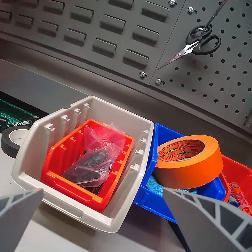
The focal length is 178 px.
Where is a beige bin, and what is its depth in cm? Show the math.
Position in the image: (74, 206)
Endpoints: (28, 132), (140, 183)
Size in the image = sqrt((140 - 28)^2 + (183 - 132)^2) = 123 px
Real size ≈ 14.9 cm
Distance = focal length * real size / size in the image = 178 * 14.9 / 123 = 21.6 cm
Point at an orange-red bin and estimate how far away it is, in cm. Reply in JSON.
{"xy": [74, 191], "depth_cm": 24.8}
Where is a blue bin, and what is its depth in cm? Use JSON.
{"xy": [151, 198], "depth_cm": 22.7}
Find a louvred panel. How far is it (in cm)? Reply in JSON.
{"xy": [100, 12], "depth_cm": 35.0}
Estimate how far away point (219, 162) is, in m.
0.24
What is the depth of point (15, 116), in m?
0.52
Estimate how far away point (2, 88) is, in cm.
44.9
